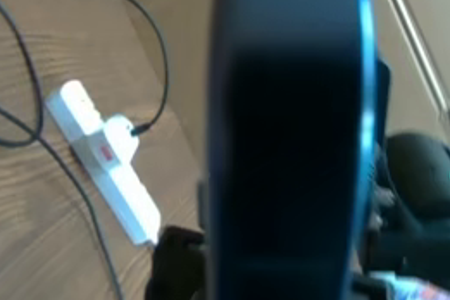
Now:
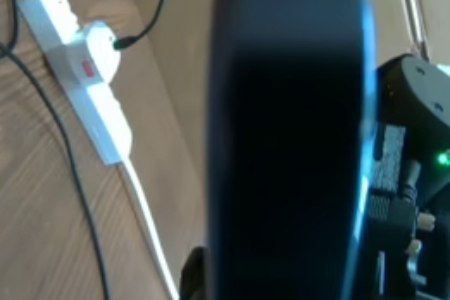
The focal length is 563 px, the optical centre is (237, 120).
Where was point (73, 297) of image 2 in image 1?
out of view
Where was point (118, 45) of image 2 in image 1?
[135, 132]
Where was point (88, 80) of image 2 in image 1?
[108, 163]
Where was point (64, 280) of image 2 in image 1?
out of view
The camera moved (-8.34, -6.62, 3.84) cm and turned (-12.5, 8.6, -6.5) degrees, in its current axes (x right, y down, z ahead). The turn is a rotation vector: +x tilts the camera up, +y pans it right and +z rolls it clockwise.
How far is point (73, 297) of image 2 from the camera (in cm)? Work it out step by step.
Same point in image 1: out of view, so can't triangulate
Depth by eye ≈ 47.2 cm
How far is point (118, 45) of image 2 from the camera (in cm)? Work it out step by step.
Same point in image 1: (135, 132)
Lens distortion: small
With the camera's turn undone = (135, 132) rotated by (12.5, -8.6, 6.5) degrees = (48, -12)
Parallax in x = 48 − 118 = -70 px
Pixels from centre = 48 − 237 = -189 px
Depth = (focal length × move right − pixels from centre × move ahead) ÷ parallax = (563 × (-8.34) − (-189) × 3.84) ÷ (-70) = (-4695.42 − (-725.76)) ÷ (-70) = -3969.66 ÷ (-70) = 56.7 cm
